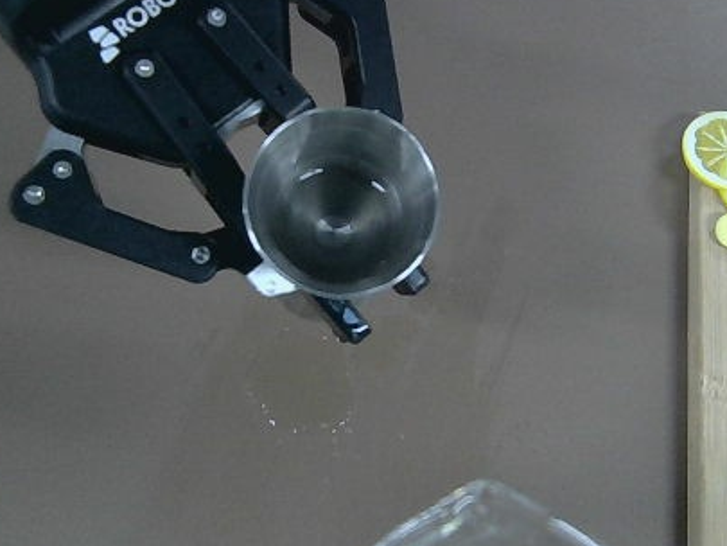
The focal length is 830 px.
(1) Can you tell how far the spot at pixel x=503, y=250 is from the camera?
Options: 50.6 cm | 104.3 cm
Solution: 50.6 cm
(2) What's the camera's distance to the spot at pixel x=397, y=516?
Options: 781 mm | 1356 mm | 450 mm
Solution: 450 mm
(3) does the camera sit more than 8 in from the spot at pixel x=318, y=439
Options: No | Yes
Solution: Yes
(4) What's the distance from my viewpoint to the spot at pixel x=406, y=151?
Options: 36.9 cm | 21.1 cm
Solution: 21.1 cm
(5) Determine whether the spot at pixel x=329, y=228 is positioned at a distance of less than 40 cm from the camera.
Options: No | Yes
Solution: Yes
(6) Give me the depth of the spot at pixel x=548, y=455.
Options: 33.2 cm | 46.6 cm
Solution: 46.6 cm
